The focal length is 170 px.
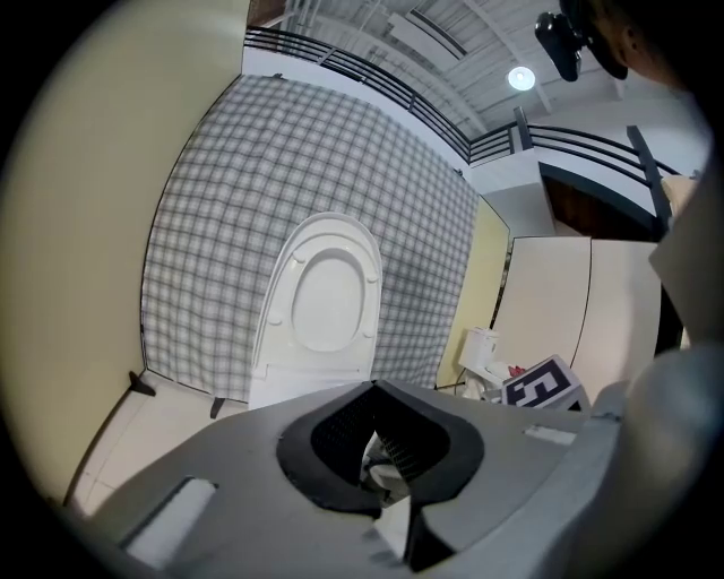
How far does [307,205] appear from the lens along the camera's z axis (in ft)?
2.203

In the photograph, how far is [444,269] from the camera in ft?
3.532

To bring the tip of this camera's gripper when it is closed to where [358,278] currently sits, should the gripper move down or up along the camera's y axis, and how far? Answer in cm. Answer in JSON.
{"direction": "up", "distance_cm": 9.4}

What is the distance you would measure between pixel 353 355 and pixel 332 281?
0.842ft

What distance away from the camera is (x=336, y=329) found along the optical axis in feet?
1.776

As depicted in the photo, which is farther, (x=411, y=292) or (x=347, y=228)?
(x=411, y=292)

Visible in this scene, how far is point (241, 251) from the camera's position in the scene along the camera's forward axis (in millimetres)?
606

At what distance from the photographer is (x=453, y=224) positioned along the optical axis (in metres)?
1.064

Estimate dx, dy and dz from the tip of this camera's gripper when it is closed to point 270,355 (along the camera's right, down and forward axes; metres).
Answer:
(-0.270, 0.131, 0.318)

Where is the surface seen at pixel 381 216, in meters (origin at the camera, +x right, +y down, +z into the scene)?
(0.088, -0.374, 0.819)

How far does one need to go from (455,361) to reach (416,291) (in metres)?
0.837

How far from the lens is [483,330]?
1108 mm

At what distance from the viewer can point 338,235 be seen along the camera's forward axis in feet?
1.699

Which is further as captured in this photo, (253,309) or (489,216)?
(489,216)

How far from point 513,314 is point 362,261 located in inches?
70.26

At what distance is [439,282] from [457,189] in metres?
0.716

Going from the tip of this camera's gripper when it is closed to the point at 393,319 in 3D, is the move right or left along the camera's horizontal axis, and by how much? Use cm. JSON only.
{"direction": "right", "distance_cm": 15.4}

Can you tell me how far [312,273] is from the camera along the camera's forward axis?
0.534 m

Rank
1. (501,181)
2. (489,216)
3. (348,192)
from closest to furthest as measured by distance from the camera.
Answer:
(348,192)
(489,216)
(501,181)

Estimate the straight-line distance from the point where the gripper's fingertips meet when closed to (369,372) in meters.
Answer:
0.506

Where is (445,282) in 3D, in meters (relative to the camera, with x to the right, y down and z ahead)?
(0.550, -0.057, 1.097)

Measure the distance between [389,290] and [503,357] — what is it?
1503 millimetres

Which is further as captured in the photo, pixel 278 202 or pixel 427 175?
pixel 427 175

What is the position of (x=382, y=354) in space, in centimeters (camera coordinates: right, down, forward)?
(10.8, 37.4, 95.5)

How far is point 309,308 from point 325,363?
180mm

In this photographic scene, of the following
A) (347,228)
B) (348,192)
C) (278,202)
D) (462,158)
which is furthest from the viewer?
(462,158)

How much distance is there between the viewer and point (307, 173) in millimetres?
653
